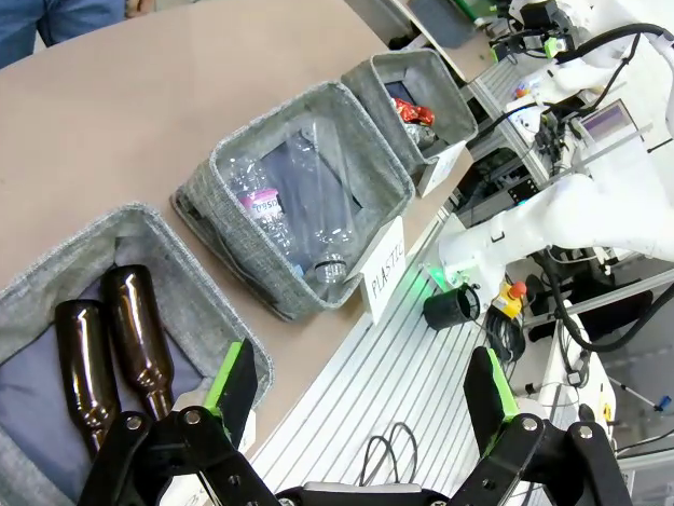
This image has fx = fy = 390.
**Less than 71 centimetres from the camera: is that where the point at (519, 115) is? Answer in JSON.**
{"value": false}

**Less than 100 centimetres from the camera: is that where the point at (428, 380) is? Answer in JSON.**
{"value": true}

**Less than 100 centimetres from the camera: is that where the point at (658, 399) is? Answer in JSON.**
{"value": false}

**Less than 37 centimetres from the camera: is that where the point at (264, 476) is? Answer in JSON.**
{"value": false}

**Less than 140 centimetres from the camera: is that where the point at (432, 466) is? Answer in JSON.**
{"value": true}

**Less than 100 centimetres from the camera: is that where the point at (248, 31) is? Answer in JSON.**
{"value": true}

